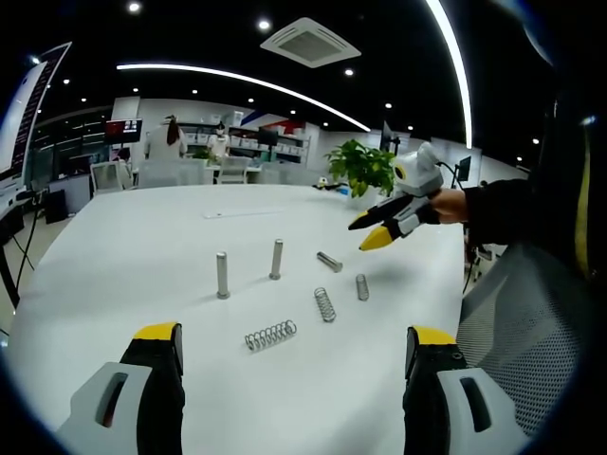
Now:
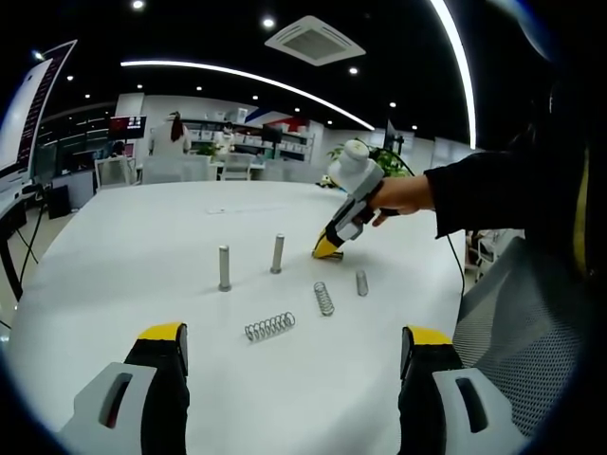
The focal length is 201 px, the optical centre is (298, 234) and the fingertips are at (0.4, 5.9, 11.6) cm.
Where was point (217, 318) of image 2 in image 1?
[216, 327]
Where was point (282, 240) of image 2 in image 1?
[280, 245]
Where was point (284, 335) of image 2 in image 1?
[285, 343]
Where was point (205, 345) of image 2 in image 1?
[204, 354]
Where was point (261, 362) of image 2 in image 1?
[262, 372]
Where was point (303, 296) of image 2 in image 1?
[303, 302]
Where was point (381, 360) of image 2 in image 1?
[383, 366]
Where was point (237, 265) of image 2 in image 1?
[235, 272]
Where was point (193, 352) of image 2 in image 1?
[191, 358]
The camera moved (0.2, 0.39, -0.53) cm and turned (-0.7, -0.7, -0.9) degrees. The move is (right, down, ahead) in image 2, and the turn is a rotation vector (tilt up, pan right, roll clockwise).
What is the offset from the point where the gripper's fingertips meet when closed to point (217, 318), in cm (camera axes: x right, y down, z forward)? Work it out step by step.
In image 1: (216, 327)
Lens distortion: too large to triangulate
Depth: about 18.9 cm
Right of the camera: about -8.7 cm
Down from the camera: about 8.9 cm
From the fingertips = (right, down, depth) - fingertips = (-8.7, 8.9, 18.9) - (0.4, 5.9, 11.6) = (-9.1, 3.0, 7.3) cm
Is that point where the fingertips would close? no
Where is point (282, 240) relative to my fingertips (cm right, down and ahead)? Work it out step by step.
In image 1: (280, 245)
Lens distortion: small
Corrected for the turn = (280, 245) rotated by (0.7, 0.7, 0.9) degrees = (282, 242)
Shift in y = 242 - 240 = 2 px, too small to triangulate
Depth: about 27.6 cm
Right of the camera: about -2.3 cm
Down from the camera: about 0.7 cm
From the fingertips = (right, down, depth) - fingertips = (-2.3, 0.7, 27.6) - (0.4, 5.9, 11.6) = (-2.7, -5.2, 16.0) cm
Is that point where the fingertips would close? no
